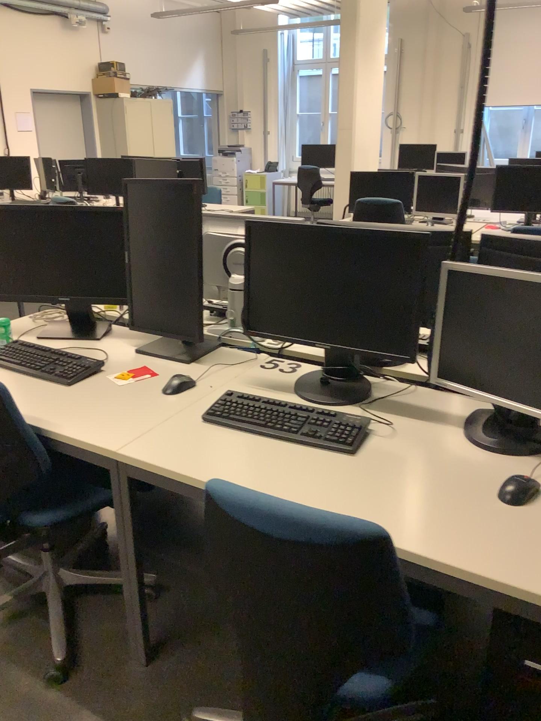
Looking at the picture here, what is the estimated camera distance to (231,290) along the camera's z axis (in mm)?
2492

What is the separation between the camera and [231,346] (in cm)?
228

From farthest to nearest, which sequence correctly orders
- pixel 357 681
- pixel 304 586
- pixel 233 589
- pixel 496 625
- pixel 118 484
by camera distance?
pixel 118 484 → pixel 496 625 → pixel 357 681 → pixel 233 589 → pixel 304 586

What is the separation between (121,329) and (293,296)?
3.01ft

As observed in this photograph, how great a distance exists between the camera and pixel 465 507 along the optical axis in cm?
131

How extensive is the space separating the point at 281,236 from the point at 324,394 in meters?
0.49

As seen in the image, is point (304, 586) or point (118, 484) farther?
point (118, 484)

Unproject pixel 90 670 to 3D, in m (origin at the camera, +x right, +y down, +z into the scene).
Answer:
(-0.53, 0.94, 1.77)

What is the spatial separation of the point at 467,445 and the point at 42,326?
1.75m

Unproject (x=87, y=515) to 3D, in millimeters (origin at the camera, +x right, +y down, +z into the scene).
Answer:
(-599, 537, 1977)

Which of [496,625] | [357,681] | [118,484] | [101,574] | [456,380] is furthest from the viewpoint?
[101,574]

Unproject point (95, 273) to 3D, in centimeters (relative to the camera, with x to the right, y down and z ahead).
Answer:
(-68, -31, 234)

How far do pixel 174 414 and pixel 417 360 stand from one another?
2.36 ft

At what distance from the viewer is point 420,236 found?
1617mm

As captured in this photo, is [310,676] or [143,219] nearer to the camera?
[310,676]

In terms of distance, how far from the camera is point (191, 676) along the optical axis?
5.74 feet

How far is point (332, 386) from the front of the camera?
1.89 m

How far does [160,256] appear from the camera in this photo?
214cm

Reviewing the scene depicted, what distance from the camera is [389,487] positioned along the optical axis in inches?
54.6

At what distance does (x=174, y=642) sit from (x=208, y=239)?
4.82 feet

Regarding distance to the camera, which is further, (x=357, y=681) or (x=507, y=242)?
(x=507, y=242)

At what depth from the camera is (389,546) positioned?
99cm

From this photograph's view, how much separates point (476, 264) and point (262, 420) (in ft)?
2.30
